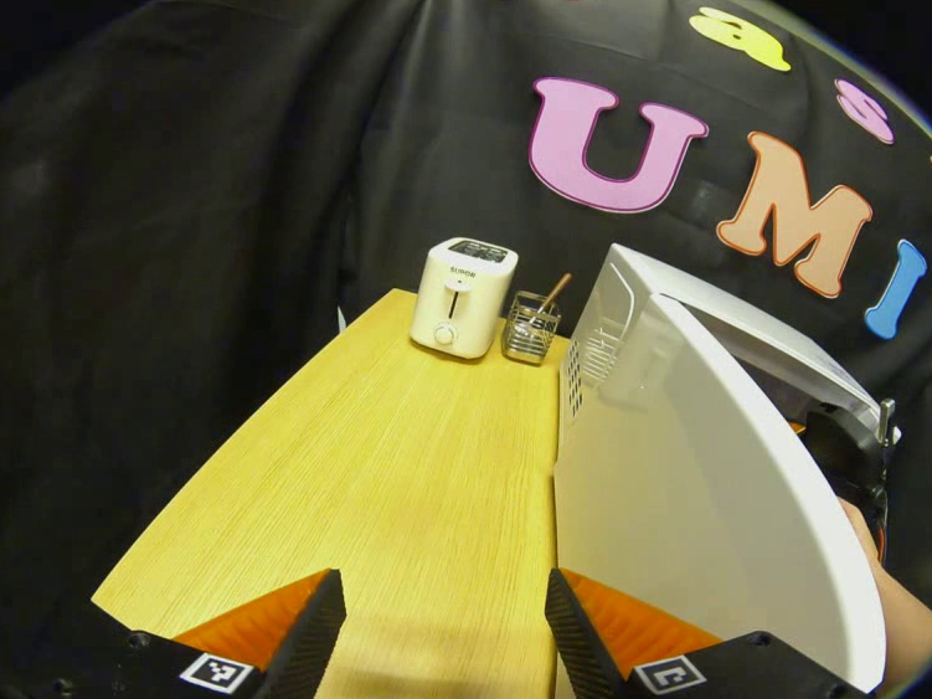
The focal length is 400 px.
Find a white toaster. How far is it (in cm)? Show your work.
Pixel: (464, 297)
Opposite edges: (420, 285), (501, 309)
Size in pixels = √((501 - 420)² + (309 - 285)²) = 84 px
Real size ≈ 12.0 cm
Distance from the camera = focal length · real size / size in pixels = 400 · 12.0 / 84 = 57.1 cm
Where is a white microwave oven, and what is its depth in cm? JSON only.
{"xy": [698, 498], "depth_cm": 16.7}
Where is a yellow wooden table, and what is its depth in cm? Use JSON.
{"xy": [400, 486], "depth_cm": 36.4}
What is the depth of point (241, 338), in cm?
59.6
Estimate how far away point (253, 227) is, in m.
0.501
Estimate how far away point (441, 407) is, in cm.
48.4
